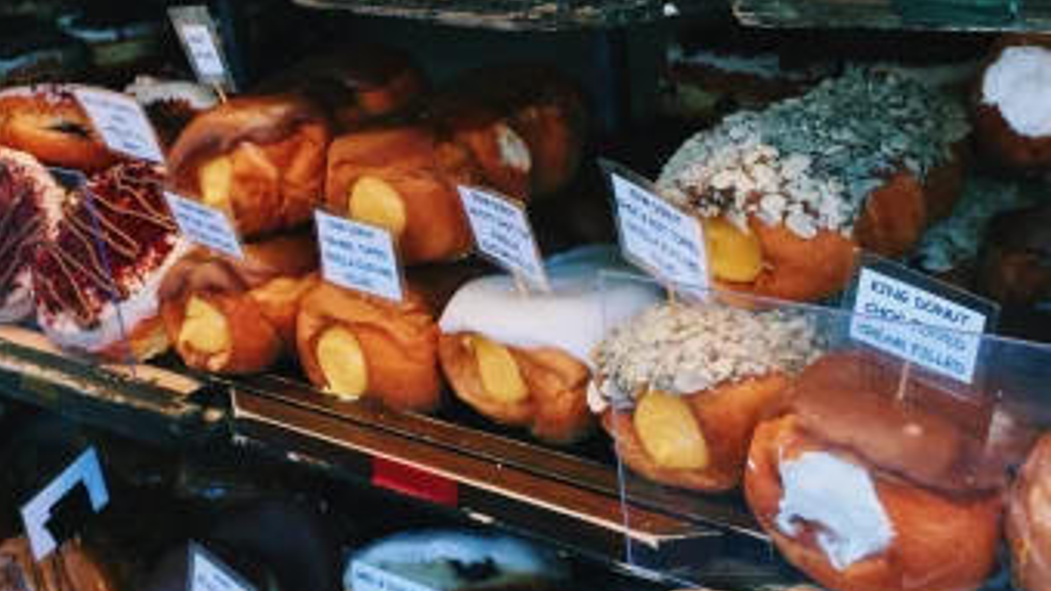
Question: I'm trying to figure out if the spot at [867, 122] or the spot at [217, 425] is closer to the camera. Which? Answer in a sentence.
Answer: Weighing the spot at [867, 122] against the spot at [217, 425] for camera distance, the nearer is the spot at [867, 122].

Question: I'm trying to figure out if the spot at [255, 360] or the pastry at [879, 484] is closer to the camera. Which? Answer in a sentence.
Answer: Weighing the spot at [255, 360] against the pastry at [879, 484] for camera distance, the nearer is the pastry at [879, 484].

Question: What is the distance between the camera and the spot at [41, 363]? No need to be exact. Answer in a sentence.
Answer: The camera is separated from the spot at [41, 363] by 1.19 m.

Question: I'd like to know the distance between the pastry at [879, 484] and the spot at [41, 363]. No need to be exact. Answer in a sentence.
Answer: The segment joining the pastry at [879, 484] and the spot at [41, 363] has a length of 0.50 m.

